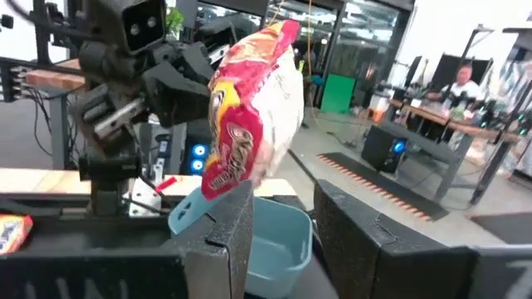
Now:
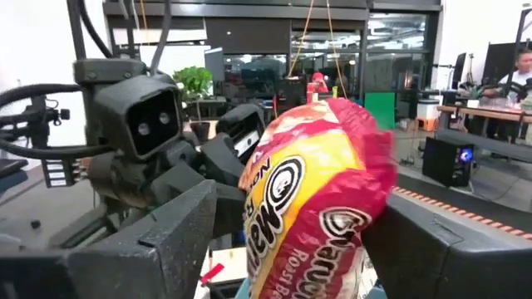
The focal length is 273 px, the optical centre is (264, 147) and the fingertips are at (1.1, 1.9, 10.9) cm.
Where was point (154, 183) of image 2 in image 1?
[143, 75]
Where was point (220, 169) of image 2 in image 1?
[195, 71]
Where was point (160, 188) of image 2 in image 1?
[149, 80]
